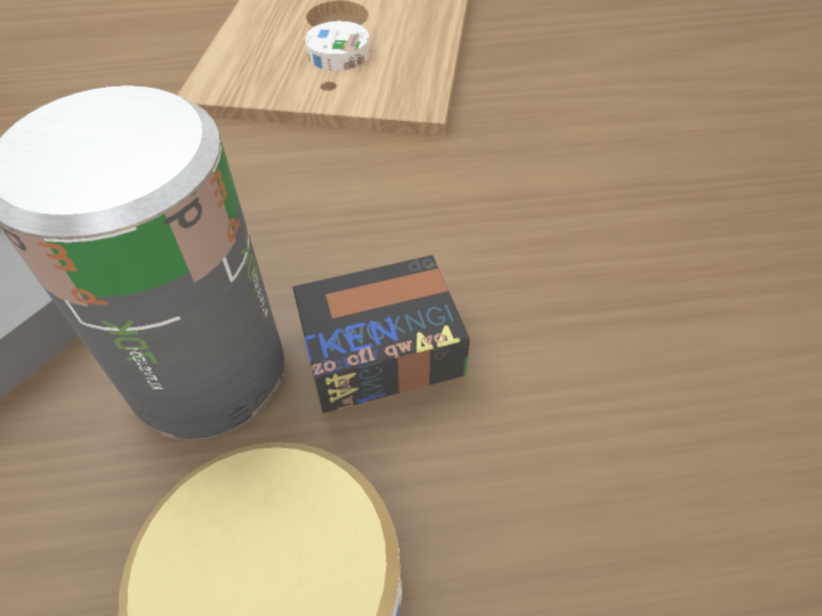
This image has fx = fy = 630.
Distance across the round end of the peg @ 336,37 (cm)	4.1 cm
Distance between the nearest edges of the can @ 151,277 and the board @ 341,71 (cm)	14.9 cm
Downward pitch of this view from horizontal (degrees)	52 deg
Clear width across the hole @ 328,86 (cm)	1.0 cm
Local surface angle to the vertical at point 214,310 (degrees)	0 deg
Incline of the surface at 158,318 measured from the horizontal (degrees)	90 deg
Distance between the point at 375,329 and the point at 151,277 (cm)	9.6 cm
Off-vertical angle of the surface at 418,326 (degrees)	90 deg
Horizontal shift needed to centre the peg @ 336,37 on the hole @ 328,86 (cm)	3.9 cm
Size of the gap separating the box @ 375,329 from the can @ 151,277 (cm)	1.0 cm
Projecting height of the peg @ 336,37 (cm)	1.2 cm
